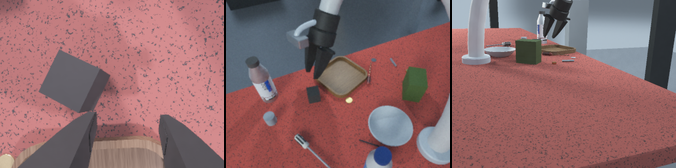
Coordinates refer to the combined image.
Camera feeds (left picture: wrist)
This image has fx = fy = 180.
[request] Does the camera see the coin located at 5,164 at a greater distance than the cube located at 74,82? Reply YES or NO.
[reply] YES
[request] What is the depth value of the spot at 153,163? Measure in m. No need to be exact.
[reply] 0.15 m
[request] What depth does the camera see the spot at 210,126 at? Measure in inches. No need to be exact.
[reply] 6 in
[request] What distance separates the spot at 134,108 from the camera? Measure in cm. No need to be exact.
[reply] 16 cm
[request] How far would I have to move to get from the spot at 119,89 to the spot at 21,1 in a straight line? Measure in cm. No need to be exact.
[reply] 14 cm
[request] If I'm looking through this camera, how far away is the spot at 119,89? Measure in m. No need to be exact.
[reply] 0.17 m
